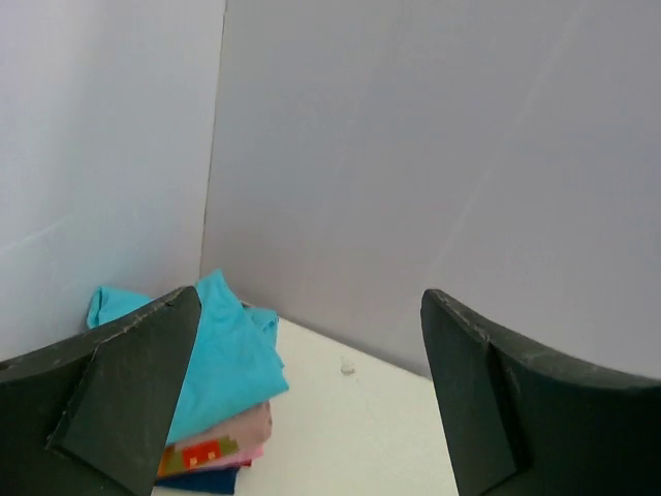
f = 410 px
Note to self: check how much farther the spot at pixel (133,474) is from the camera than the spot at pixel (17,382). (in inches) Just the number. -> 1.4
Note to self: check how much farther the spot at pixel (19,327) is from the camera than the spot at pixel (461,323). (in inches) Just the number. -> 10.4
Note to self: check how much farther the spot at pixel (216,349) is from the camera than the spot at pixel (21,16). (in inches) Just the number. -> 8.1
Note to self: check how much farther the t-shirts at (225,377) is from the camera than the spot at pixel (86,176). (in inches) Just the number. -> 2.6
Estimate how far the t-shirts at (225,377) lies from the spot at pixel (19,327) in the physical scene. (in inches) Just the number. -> 8.0
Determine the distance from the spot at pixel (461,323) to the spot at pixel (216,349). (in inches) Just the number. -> 16.1
